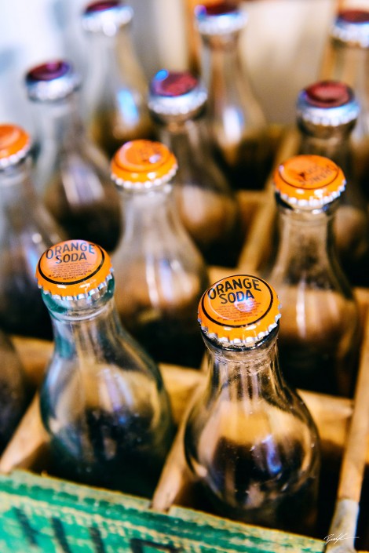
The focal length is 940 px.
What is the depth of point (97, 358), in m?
0.41
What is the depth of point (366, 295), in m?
0.47
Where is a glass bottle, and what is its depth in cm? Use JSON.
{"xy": [97, 379], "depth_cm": 41.8}
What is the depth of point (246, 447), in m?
0.39
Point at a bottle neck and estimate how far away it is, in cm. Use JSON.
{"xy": [245, 371], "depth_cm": 37.2}
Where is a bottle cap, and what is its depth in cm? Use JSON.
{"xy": [239, 311], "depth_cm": 35.2}
